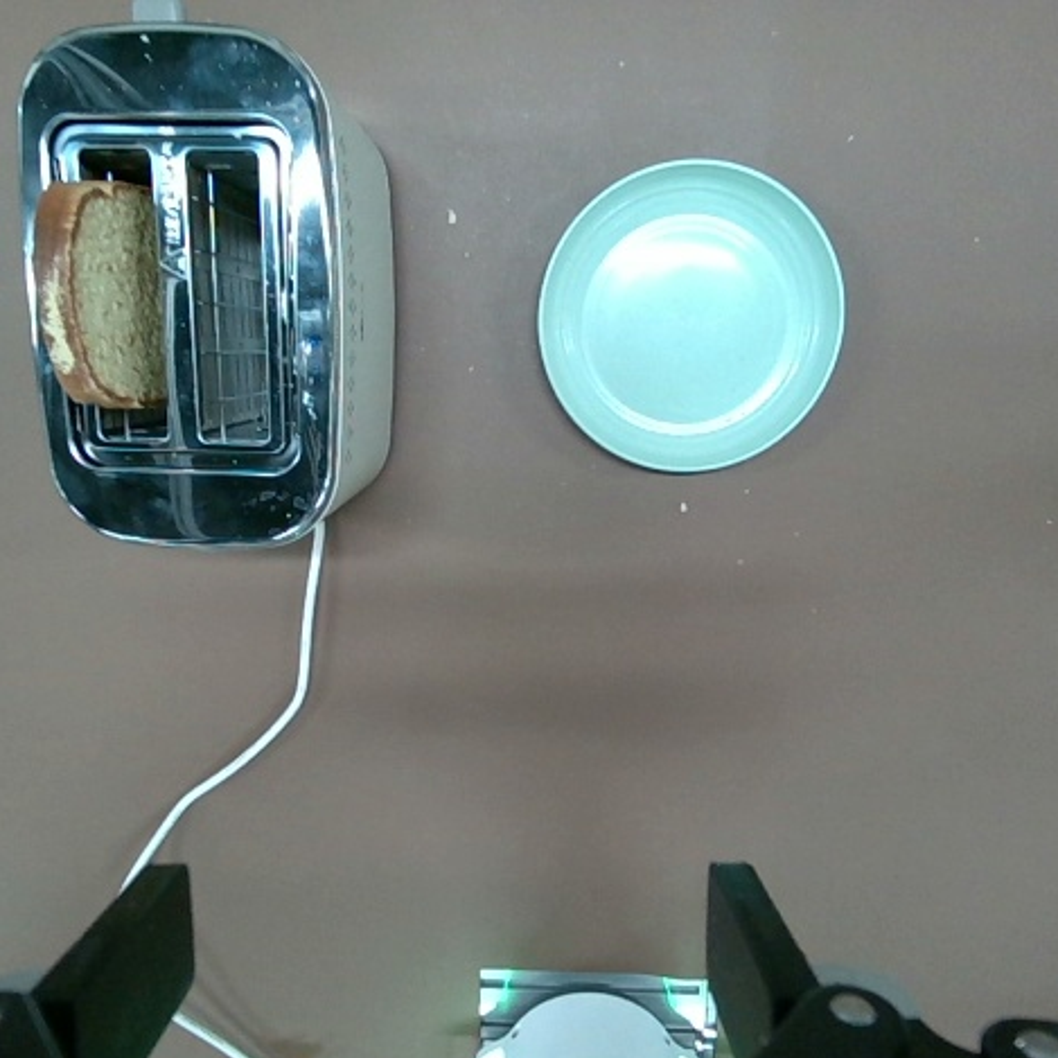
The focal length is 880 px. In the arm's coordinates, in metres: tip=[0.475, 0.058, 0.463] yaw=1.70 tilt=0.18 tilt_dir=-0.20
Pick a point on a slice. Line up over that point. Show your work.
Slice: at (98, 249)
Where the gripper would land: (532, 471)
Gap right in the image ≈ -0.192 m
Gap up in the image ≈ 0.138 m
Image right, in the arm's axes = (cos(yaw), sin(yaw)) = (cos(1.70), sin(1.70)) = (-0.129, 0.992)
Image up, in the arm's axes = (-sin(yaw), cos(yaw)) = (-0.992, -0.129)
Move = gap right · image right + gap up · image up = -0.192 · (-0.129, 0.992) + 0.138 · (-0.992, -0.129) = (-0.112, -0.208) m
New position = tip + move = (0.475, 0.058) + (-0.112, -0.208) = (0.363, -0.150) m
Distance to move = √((-0.112)² + (-0.208)²) = 0.236 m
Lined up before moving (within 0.02 m)? 0.236 ≥ 0.02, so no
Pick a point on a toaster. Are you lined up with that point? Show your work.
Toaster: at (267, 434)
Where the gripper would land: (532, 471)
Gap right in the image ≈ -0.129 m
Gap up in the image ≈ 0.049 m
Image right, in the arm's axes = (cos(yaw), sin(yaw)) = (cos(1.70), sin(1.70)) = (-0.129, 0.992)
Image up, in the arm's axes = (-sin(yaw), cos(yaw)) = (-0.992, -0.129)
Move = gap right · image right + gap up · image up = -0.129 · (-0.129, 0.992) + 0.049 · (-0.992, -0.129) = (-0.032, -0.134) m
New position = tip + move = (0.475, 0.058) + (-0.032, -0.134) = (0.443, -0.076) m
Distance to move = √((-0.032)² + (-0.134)²) = 0.138 m
Lined up (within 0.02 m)? 0.138 ≥ 0.02, so no
